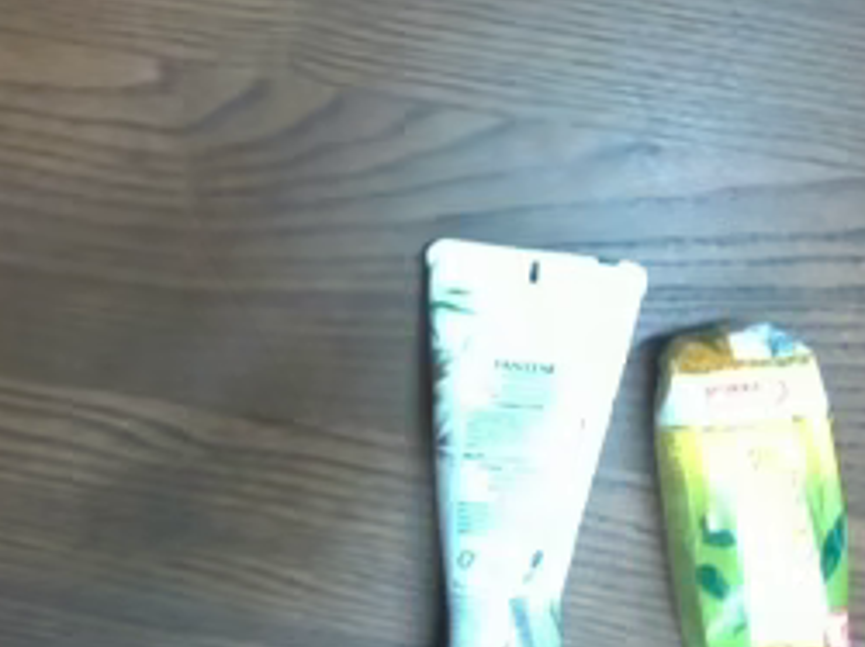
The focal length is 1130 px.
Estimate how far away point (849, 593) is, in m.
0.403
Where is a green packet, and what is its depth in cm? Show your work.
Pixel: (745, 444)
Edges: (673, 559), (845, 539)
Apparent size = sqrt((845 - 673)**2 + (559 - 539)**2) = 173 px
True size ~ 5.6 cm
Distance from the camera = focal length * true size / apparent size = 1130 * 5.6 / 173 = 36.6 cm
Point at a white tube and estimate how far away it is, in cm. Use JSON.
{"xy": [531, 309], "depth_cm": 39.4}
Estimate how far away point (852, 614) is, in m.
0.402
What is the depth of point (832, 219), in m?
0.415
